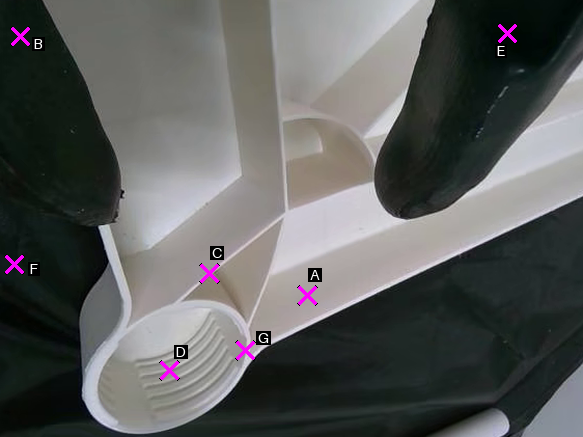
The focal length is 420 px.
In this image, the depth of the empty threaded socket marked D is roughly 163 mm.
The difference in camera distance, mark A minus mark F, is 51 mm.
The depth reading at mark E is 57 mm.
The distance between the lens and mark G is 157 mm.
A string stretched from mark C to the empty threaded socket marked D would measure 53 mm.
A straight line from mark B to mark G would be 123 mm long.
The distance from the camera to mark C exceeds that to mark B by 71 mm.
